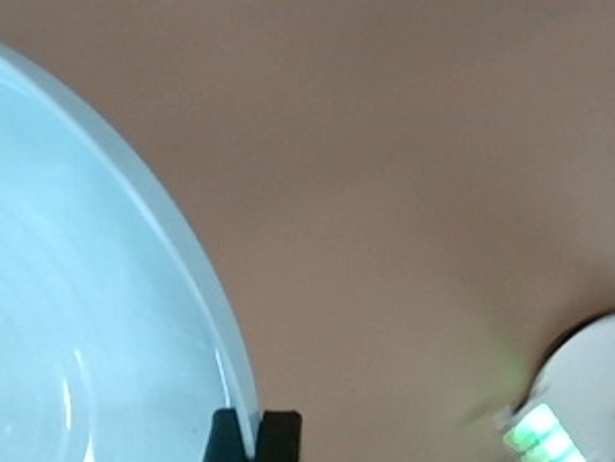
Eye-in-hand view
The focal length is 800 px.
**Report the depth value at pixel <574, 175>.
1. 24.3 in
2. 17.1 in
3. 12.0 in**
1

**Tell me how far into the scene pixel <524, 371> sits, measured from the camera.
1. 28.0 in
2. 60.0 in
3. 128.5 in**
1

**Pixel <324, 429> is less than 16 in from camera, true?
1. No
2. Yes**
1

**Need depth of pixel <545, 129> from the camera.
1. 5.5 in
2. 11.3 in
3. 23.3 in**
3

